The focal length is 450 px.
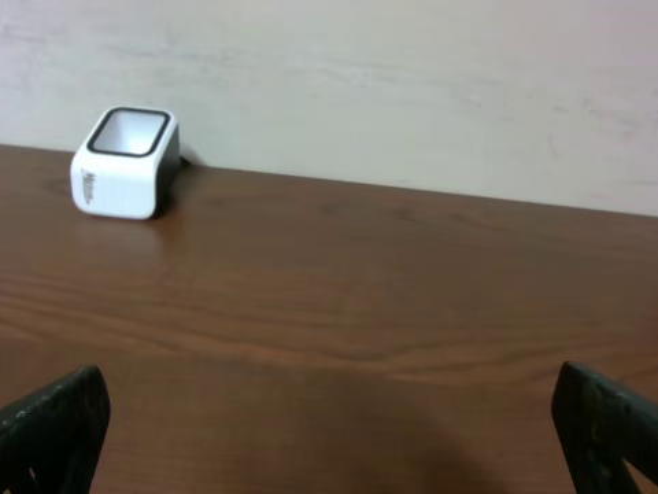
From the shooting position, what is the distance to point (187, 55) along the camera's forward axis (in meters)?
0.522

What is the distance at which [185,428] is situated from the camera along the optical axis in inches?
10.42

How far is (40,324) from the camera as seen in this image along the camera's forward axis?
1.064ft

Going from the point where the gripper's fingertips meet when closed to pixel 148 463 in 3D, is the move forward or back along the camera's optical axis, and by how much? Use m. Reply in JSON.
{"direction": "forward", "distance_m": 0.150}

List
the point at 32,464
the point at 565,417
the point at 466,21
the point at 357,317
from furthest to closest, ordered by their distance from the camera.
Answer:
the point at 466,21 → the point at 357,317 → the point at 565,417 → the point at 32,464

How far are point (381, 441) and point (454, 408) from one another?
59 millimetres

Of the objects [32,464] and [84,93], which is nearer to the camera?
[32,464]

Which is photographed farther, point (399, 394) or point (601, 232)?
point (601, 232)

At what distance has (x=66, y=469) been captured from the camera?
0.081 m

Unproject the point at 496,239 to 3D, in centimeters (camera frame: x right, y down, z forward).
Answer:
(18.9, -0.8, 50.2)

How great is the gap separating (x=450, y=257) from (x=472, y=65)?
0.763ft

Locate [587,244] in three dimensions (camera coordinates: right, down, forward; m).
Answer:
(0.298, -0.002, 0.514)

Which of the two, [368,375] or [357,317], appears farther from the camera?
[357,317]

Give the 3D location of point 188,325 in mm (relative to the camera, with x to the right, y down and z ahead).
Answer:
(-108, 60, 339)

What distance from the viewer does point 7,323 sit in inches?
12.68

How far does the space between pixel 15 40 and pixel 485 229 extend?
0.602 m

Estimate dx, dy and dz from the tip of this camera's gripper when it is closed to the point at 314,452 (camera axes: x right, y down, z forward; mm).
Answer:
(-7, 86, 165)

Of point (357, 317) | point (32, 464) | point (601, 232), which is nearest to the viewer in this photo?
point (32, 464)

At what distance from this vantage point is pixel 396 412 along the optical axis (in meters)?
0.289

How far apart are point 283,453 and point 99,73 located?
503 mm

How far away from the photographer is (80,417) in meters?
0.083

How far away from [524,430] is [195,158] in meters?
0.488

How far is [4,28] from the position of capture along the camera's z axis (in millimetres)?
515

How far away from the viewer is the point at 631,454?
0.074 m

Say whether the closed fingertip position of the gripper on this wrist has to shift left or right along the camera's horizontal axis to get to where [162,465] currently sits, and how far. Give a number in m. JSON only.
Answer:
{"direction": "left", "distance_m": 0.091}

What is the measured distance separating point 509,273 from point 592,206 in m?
0.248

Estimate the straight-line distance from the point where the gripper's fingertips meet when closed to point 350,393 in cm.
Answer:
21.5
